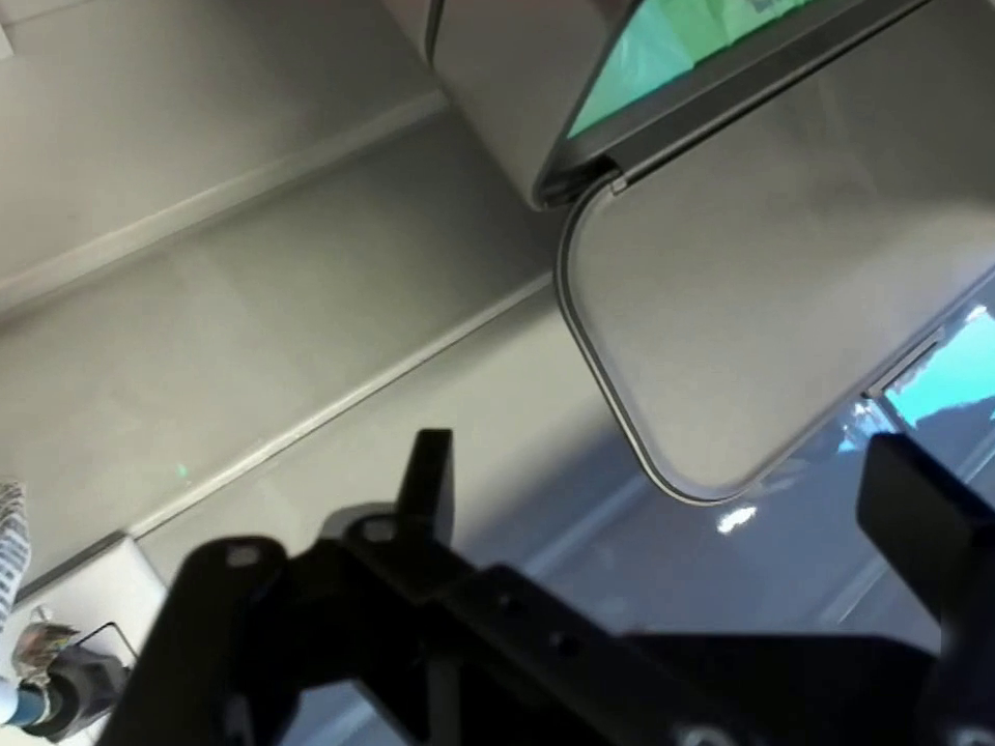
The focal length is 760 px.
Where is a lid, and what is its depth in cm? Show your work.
Location: (767, 265)
Edge pixels: (752, 110), (895, 365)
Apparent size = sqrt((895 - 752)**2 + (365 - 110)**2) = 292 px
True size ~ 10.6 cm
Depth = focal length * true size / apparent size = 760 * 10.6 / 292 = 27.6 cm
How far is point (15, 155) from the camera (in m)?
0.30
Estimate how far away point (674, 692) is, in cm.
7.4
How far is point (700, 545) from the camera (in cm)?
34.8
